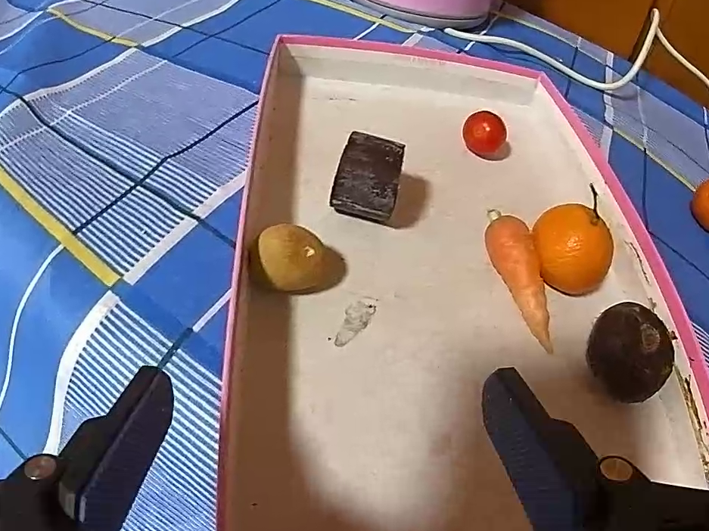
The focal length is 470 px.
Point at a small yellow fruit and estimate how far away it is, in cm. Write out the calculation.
Position in the image: (285, 253)
Endpoints: (289, 223), (289, 292)
Size in pixels = 292 − 223 = 69 px
Actual size ≈ 2.5 cm
Depth = focal length × actual size / size in pixels = 470 × 2.5 / 69 = 17.0 cm
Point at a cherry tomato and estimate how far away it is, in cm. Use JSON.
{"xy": [483, 131], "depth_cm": 24.2}
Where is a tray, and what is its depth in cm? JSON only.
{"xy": [369, 517], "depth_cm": 12.8}
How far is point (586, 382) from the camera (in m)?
0.17
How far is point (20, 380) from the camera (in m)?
0.18
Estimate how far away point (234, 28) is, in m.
0.35
